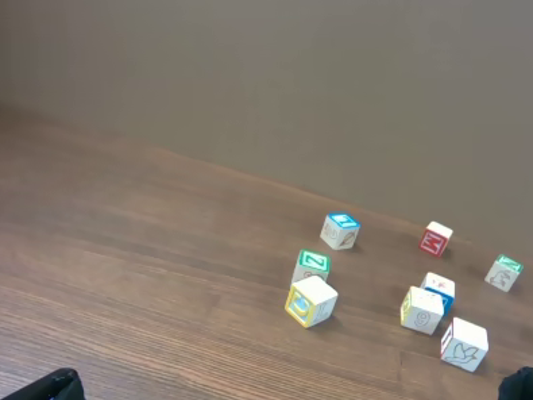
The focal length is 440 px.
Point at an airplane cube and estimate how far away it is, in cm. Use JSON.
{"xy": [466, 337], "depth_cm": 37.6}
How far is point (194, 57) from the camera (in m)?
0.569
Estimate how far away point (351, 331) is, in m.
0.390
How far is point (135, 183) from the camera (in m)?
0.525
